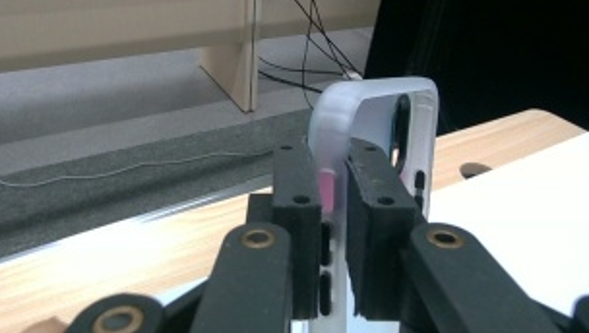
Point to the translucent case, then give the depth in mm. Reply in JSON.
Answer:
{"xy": [369, 117], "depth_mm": 140}

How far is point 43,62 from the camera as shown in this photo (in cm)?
133.1

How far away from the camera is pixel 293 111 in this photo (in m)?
1.886

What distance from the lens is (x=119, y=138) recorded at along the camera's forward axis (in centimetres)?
161.6

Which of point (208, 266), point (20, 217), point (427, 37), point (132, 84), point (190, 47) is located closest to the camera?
point (208, 266)

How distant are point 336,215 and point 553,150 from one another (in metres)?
0.527

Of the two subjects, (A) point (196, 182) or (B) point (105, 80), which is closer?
(A) point (196, 182)

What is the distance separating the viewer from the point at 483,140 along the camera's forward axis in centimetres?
57.5

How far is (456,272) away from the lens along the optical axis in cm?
6.5

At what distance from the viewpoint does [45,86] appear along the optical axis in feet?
6.199

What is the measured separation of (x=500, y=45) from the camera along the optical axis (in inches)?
49.91

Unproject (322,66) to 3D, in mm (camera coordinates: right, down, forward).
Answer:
(149, -531, 2212)

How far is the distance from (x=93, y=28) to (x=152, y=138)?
1.514 ft

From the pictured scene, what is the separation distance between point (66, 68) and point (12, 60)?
81.1cm

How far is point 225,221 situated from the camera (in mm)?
416

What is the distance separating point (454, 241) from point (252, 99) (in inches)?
69.98

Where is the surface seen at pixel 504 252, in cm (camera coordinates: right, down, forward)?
(19.0, 7.8, 38.5)

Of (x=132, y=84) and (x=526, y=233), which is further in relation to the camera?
(x=132, y=84)
